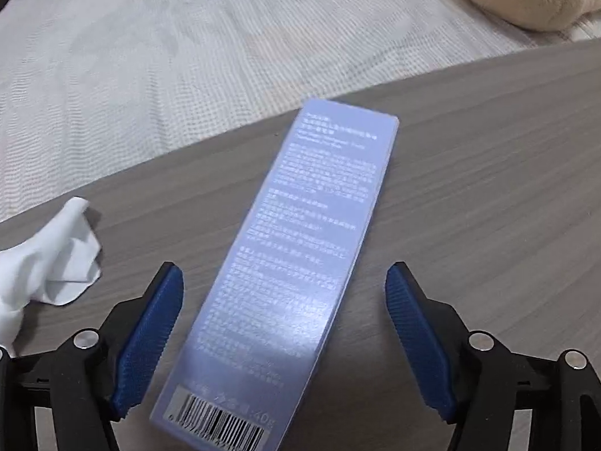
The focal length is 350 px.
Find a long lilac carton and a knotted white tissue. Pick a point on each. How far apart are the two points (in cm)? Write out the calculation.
Long lilac carton: pixel (283, 267), depth ≈ 11.9 cm
Knotted white tissue: pixel (37, 272), depth ≈ 14.0 cm
Offset across the image ≈ 12.3 cm
Depth offset = 14.0 - 11.9 = 2.1 cm
Straight-line distance = √(offset across the image² + depth offset²) = √(12.3² + 2.1²) = 12.5 cm
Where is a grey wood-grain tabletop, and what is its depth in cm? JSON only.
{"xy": [511, 198], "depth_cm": 15.0}
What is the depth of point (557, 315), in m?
0.117
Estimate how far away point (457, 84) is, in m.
0.192
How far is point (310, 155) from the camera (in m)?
0.140
